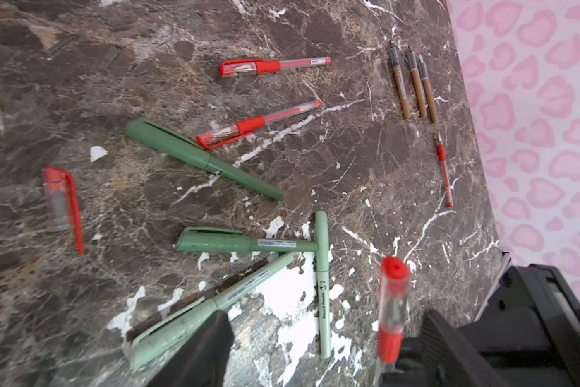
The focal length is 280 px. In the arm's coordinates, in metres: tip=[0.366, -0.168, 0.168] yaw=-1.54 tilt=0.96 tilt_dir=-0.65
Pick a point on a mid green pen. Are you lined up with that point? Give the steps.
Mid green pen: pixel (180, 325)
Going straight down, the gripper lands at: (176, 278)
Offset right in the picture ≈ 0.003 m
Offset up in the picture ≈ -0.028 m
Picture right, in the arm's axes = (cos(yaw), sin(yaw)) = (cos(-1.54), sin(-1.54)) = (0.031, -1.000)
Picture up, in the arm's axes = (-sin(yaw), cos(yaw)) = (1.000, 0.031)
Move = offset right × picture right + offset up × picture up = 0.003 × (0.031, -1.000) + (-0.028) × (1.000, 0.031) = (-0.028, -0.004) m
New position = tip + move = (0.366, -0.168) + (-0.028, -0.004) = (0.338, -0.172) m
Distance to move = √((-0.028)² + (-0.004)²) = 0.028 m
Lined up (within 0.02 m)? 0.028 ≥ 0.02, so no
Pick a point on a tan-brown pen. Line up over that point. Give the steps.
Tan-brown pen: pixel (393, 50)
Going straight down, the gripper lands at: (176, 278)
Offset right in the picture ≈ 0.295 m
Offset up in the picture ≈ 0.306 m
Picture right, in the arm's axes = (cos(yaw), sin(yaw)) = (cos(-1.54), sin(-1.54)) = (0.031, -1.000)
Picture up, in the arm's axes = (-sin(yaw), cos(yaw)) = (1.000, 0.031)
Move = offset right × picture right + offset up × picture up = 0.295 × (0.031, -1.000) + 0.306 × (1.000, 0.031) = (0.315, -0.286) m
New position = tip + move = (0.366, -0.168) + (0.315, -0.286) = (0.681, -0.454) m
Distance to move = √(0.315² + (-0.286)²) = 0.425 m
Lined up before moving (within 0.02 m)? 0.425 ≥ 0.02, so no
